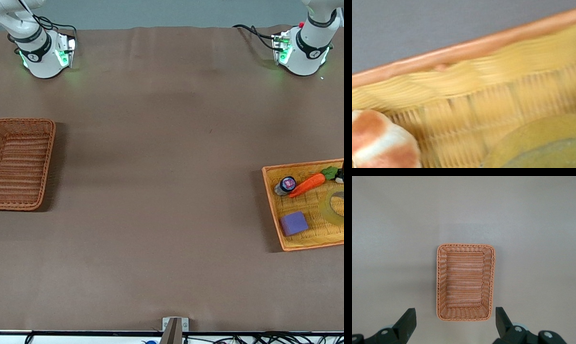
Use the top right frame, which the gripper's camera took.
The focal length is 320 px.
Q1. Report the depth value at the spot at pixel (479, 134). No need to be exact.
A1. I'd say 0.30 m.

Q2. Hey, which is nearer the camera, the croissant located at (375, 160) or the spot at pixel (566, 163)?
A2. Closer: the spot at pixel (566, 163)

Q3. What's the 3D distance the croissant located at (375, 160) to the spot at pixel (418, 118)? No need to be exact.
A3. My estimate is 0.06 m.

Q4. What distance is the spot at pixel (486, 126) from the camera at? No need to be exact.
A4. Depth: 0.29 m.

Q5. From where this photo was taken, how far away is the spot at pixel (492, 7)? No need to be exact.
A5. I'd say 0.29 m.

